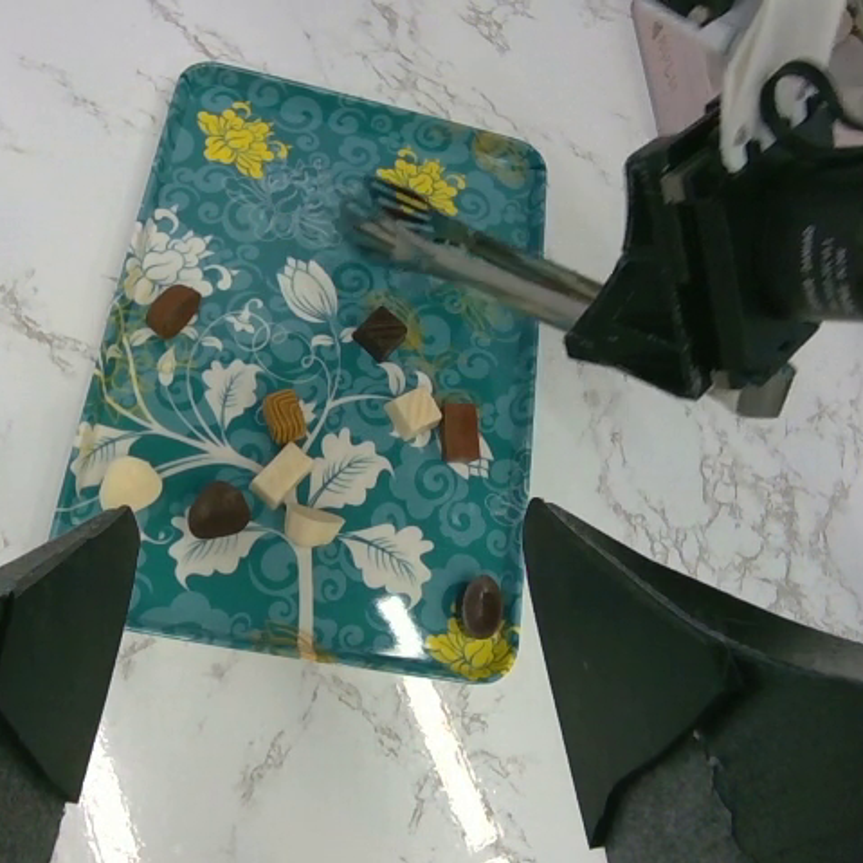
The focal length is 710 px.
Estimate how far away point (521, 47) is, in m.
0.56
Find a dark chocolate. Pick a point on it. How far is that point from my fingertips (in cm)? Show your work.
Where the fingertips would meet: pixel (326, 523), depth ≈ 14.9 cm
Dark chocolate: pixel (218, 514), depth ≈ 38.1 cm
Forward = object depth − fingertip depth = 38.1 − 14.9 = 23.2 cm
Right of the fingertips ≈ -6.1 cm
Down from the fingertips ≈ 2.4 cm
Distance = √(forward² + right² + down²) = √(23.2² + (-6.1)² + 2.4²) = 24.1 cm
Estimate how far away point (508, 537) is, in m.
0.43
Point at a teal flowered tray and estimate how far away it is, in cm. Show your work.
Pixel: (262, 154)
Opposite edges: (105, 334), (532, 411)
Span in pixels = √((532 − 105)² + (411 − 334)²) = 434 px
Real span ≈ 26.7 cm
Distance = focal length × real span / span in pixels = 710 × 26.7 / 434 = 43.7 cm
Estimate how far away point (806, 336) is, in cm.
27.0
